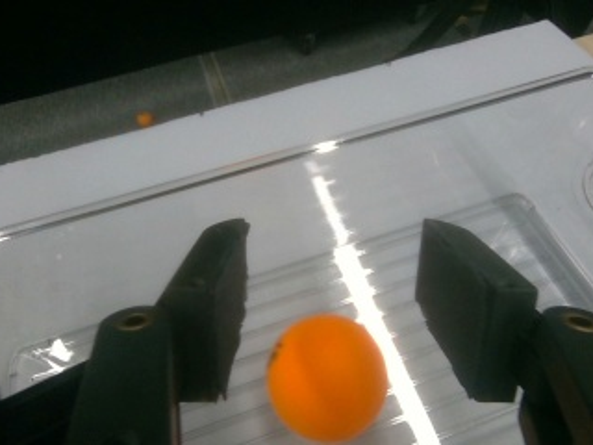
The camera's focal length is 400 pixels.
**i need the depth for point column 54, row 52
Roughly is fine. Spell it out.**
thirty-eight inches

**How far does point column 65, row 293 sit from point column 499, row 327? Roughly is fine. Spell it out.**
seven inches

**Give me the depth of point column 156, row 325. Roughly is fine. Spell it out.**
three inches

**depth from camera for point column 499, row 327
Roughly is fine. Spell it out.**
three inches

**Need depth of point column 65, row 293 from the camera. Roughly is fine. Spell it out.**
seven inches

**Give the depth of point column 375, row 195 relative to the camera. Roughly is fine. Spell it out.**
eight inches

